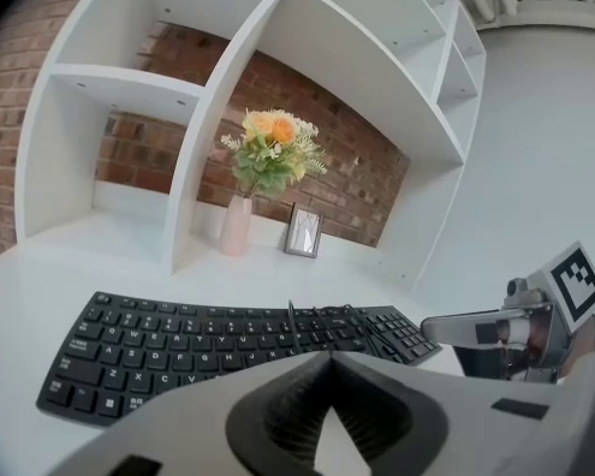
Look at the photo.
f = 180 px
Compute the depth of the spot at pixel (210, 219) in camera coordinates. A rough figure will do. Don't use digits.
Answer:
four hundred fifty-one millimetres
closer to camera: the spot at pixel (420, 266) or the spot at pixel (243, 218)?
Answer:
the spot at pixel (243, 218)
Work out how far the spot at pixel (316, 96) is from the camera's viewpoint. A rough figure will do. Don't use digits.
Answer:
five hundred seventeen millimetres
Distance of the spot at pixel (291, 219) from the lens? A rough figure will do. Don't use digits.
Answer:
five hundred twenty-eight millimetres
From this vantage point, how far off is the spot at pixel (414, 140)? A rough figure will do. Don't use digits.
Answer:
four hundred ninety-eight millimetres
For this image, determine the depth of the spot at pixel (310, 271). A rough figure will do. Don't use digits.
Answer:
four hundred forty-seven millimetres
